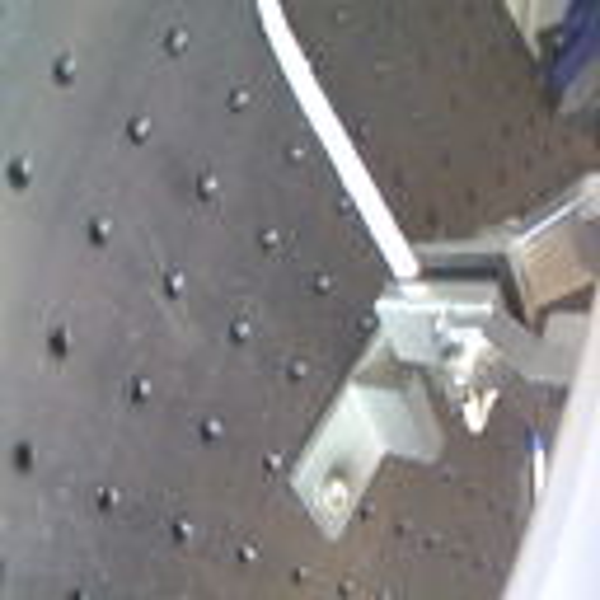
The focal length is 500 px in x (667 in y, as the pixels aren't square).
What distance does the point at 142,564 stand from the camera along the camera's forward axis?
132mm

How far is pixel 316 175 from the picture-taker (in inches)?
6.73

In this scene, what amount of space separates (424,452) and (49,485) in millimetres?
121

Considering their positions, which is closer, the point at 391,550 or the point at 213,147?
the point at 213,147

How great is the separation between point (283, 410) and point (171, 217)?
5.9 cm

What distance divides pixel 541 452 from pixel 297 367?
0.195 m

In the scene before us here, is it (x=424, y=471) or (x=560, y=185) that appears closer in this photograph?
(x=424, y=471)

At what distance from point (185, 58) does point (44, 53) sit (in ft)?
0.138

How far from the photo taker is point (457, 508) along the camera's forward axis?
22.4cm

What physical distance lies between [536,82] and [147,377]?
27.3cm

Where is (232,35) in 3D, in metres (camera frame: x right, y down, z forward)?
(-0.021, -0.064, 0.150)

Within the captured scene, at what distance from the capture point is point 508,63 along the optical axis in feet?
0.853

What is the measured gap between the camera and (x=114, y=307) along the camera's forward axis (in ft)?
0.421

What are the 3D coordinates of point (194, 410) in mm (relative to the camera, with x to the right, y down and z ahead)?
(-30, 23, 143)

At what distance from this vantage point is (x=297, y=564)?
166 millimetres

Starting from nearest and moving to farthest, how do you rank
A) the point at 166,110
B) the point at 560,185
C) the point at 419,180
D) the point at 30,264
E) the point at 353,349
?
the point at 30,264, the point at 166,110, the point at 353,349, the point at 419,180, the point at 560,185

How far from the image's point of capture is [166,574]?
136mm

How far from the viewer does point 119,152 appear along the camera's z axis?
0.129 meters

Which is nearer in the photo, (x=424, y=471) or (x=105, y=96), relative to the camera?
(x=105, y=96)

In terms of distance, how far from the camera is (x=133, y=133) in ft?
0.438

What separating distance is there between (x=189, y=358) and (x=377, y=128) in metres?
0.101

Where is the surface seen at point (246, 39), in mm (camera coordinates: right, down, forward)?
(-17, -64, 153)

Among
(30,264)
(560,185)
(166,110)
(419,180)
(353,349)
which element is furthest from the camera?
(560,185)
